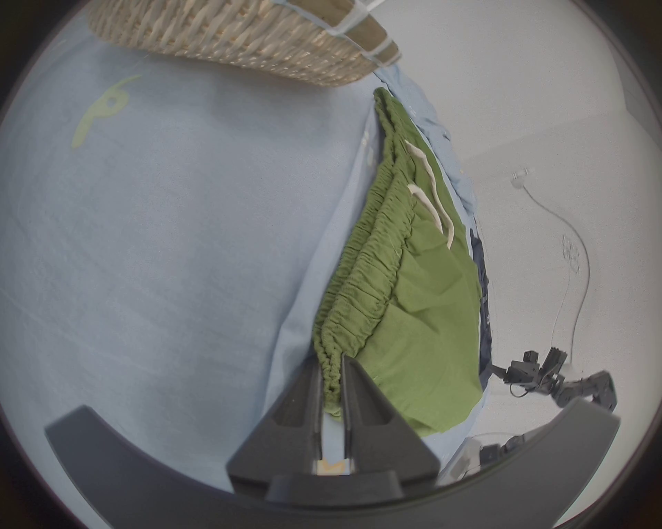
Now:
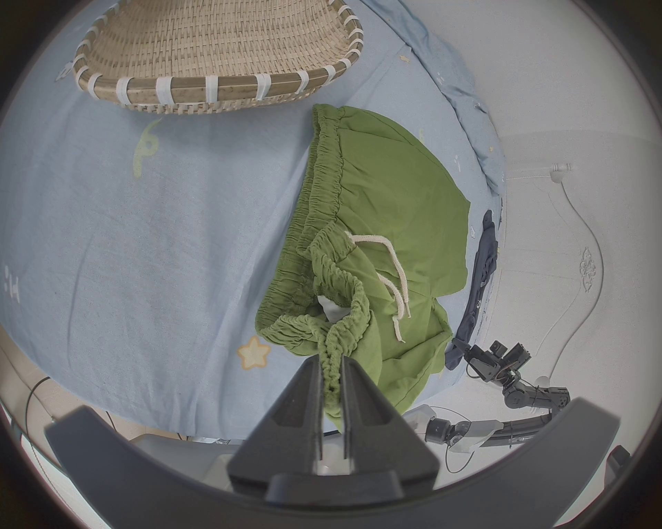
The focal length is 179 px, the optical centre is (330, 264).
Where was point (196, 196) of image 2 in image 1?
[176, 181]
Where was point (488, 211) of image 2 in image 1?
[470, 229]
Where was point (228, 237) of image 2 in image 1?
[242, 269]
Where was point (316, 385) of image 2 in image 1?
on the gripper
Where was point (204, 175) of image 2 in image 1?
[198, 148]
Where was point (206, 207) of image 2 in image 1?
[195, 203]
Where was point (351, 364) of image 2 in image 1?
on the gripper
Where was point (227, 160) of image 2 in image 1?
[239, 133]
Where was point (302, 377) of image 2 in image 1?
on the gripper
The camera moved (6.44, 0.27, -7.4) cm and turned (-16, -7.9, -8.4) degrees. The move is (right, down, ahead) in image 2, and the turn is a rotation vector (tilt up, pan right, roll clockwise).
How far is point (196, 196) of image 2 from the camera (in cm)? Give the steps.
Same point in image 1: (176, 181)
Lens distortion: too large to triangulate
Estimated depth ~ 12.0 cm
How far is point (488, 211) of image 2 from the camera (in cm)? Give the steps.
Same point in image 1: (470, 229)
Lens distortion: too large to triangulate
Estimated depth ~ 61.5 cm
